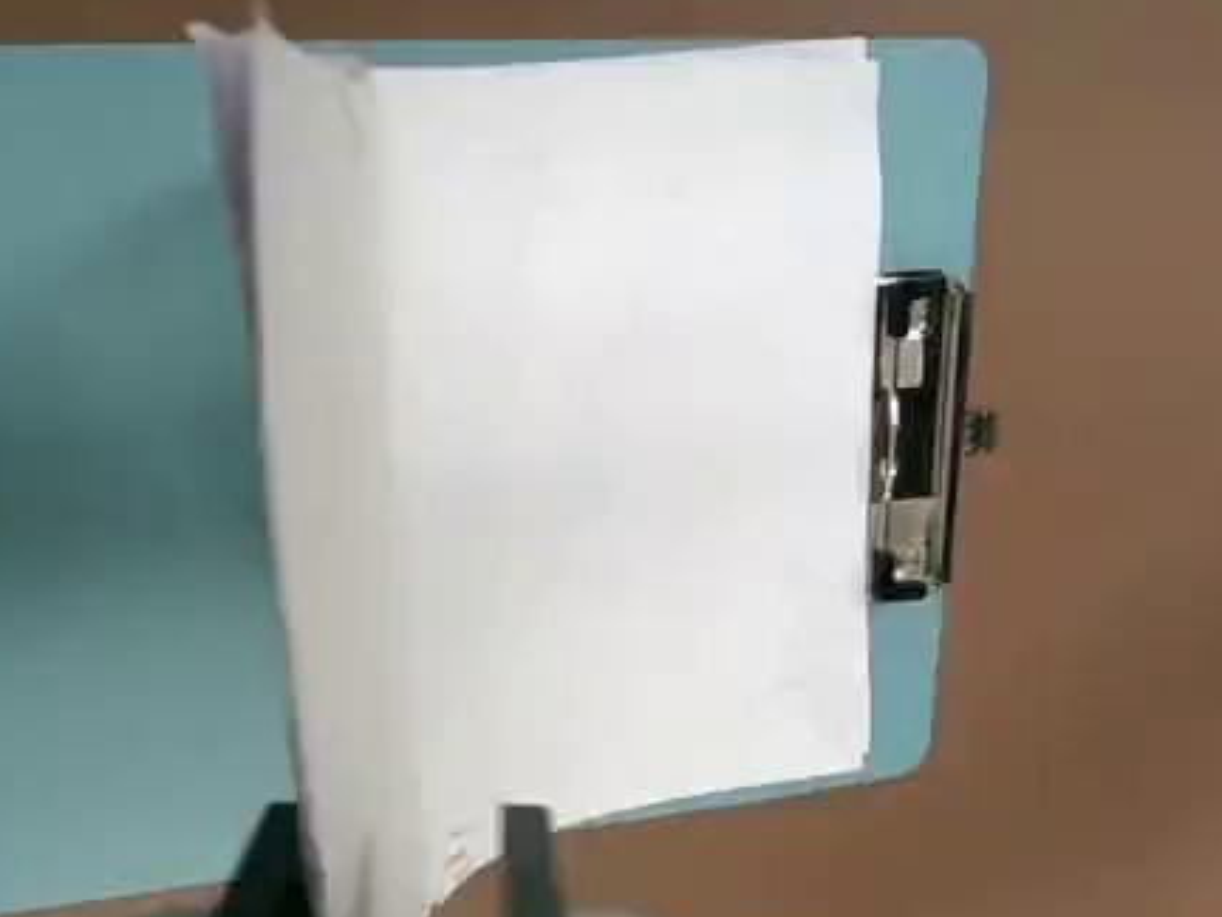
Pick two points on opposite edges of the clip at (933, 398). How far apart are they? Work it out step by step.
Physical size ≈ 9.6 cm
Endpoints: (929, 591), (937, 271)
Size in the image = √((937 - 929)² + (591 - 271)²) = 320 px
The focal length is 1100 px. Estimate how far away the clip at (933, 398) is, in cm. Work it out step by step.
Distance from the camera = focal length · physical size / size in the image = 1100 · 9.6 / 320 = 33.0 cm
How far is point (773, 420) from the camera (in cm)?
31.2
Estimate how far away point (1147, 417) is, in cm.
34.2
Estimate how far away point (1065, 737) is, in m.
0.37
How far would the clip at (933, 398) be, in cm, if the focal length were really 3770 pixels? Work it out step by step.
Distance from the camera = focal length · physical size / size in the image = 3770 · 9.6 / 320 = 113.1 cm
